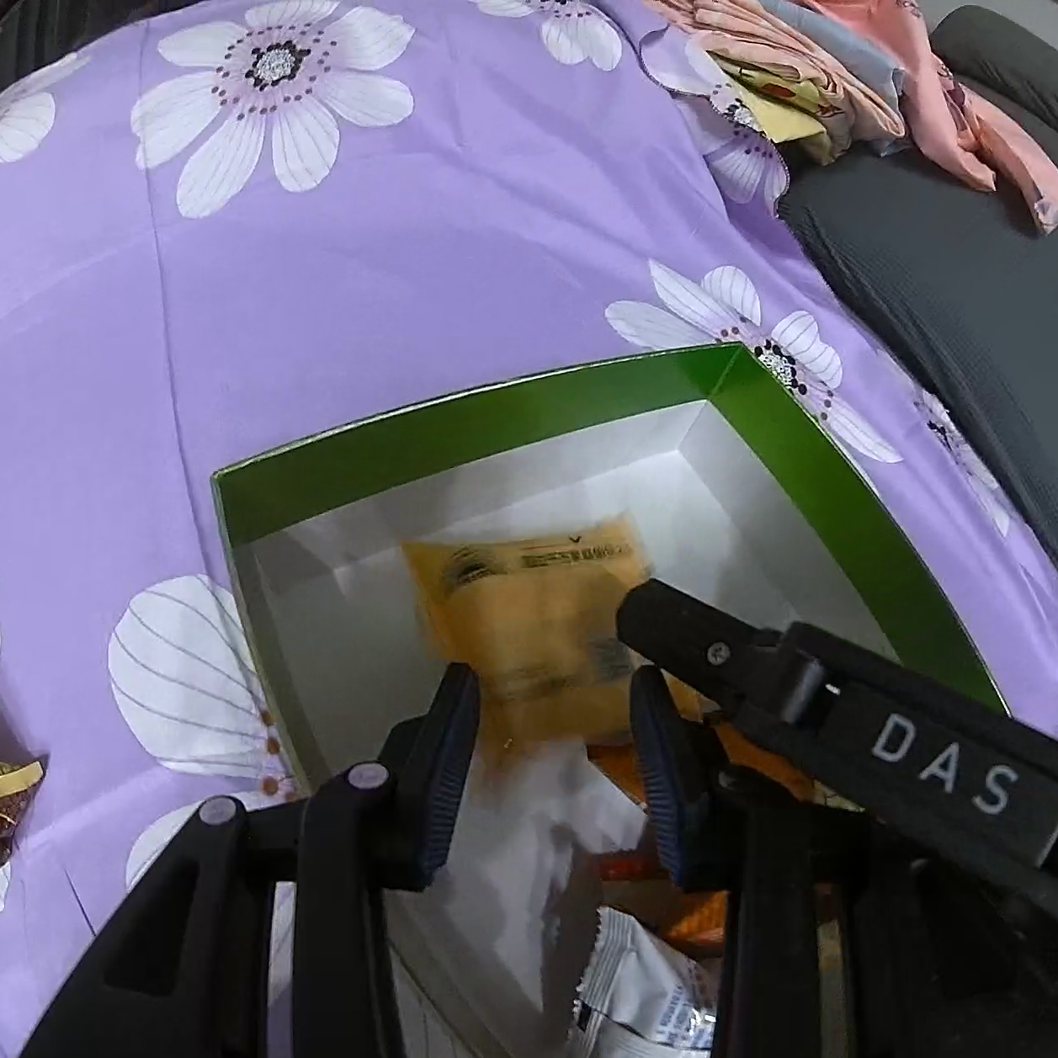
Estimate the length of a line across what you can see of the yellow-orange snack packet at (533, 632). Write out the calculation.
Physical span ≈ 6.3 cm
Opposite edges: (523, 539), (546, 741)
Span in pixels = √((546 − 523)² + (741 − 539)²) = 203 px
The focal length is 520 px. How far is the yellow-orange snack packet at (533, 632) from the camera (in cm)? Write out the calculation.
Depth = focal length × physical span ÷ span in pixels = 520 × 6.3 ÷ 203 = 16.1 cm
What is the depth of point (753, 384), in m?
0.199
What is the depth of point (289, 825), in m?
0.065
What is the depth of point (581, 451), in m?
0.202
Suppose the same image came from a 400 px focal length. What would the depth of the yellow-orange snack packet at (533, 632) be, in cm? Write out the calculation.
Depth = focal length × physical span ÷ span in pixels = 400 × 6.3 ÷ 203 = 12.4 cm
